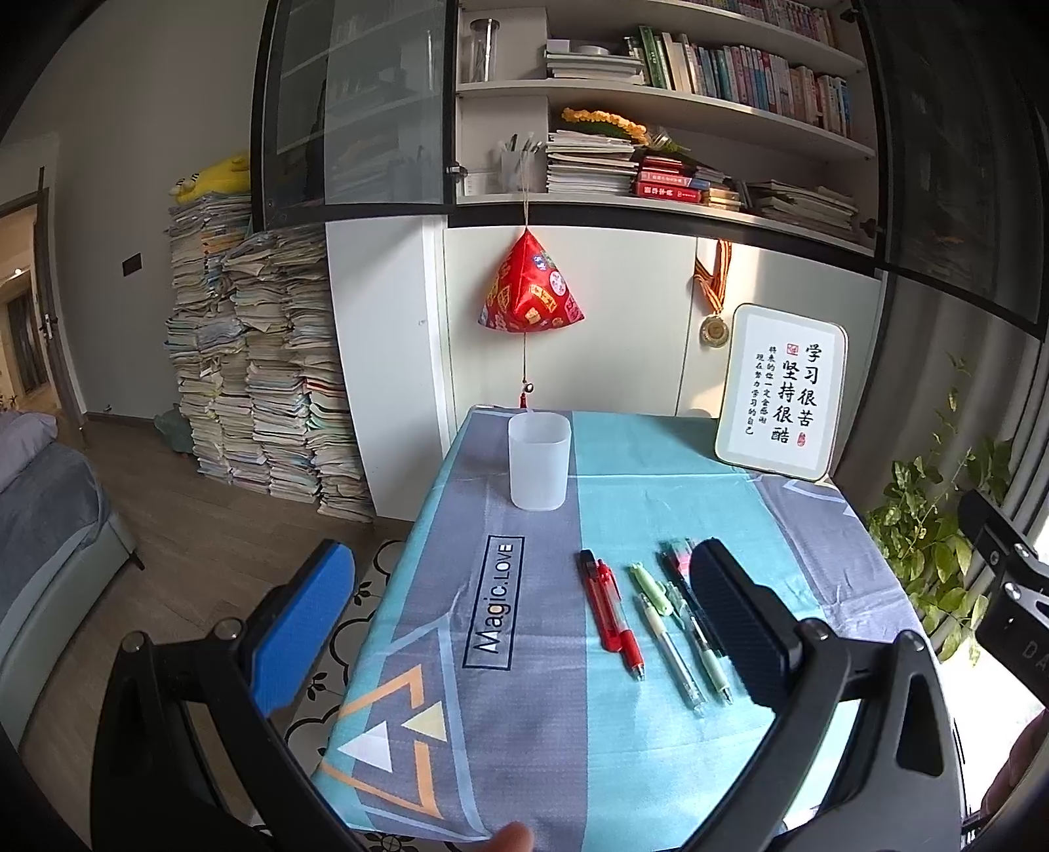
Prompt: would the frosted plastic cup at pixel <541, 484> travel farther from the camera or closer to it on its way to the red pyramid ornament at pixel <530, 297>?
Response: farther

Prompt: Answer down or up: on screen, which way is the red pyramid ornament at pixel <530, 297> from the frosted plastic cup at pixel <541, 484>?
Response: up

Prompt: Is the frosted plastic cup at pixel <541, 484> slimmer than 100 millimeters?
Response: yes

